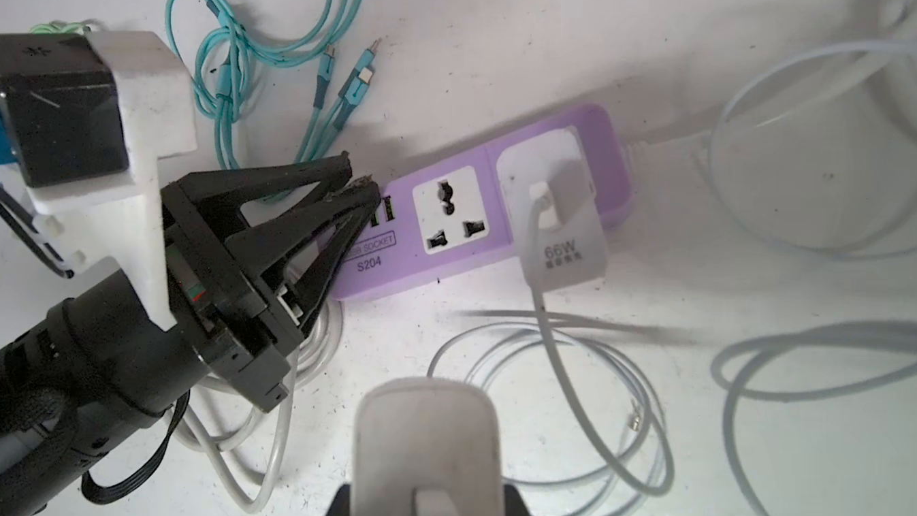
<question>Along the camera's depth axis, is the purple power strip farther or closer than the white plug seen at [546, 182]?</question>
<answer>farther</answer>
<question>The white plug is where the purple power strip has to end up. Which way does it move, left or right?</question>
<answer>right</answer>
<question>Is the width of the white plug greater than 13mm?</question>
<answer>yes</answer>
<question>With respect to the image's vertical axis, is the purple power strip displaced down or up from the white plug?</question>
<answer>down</answer>
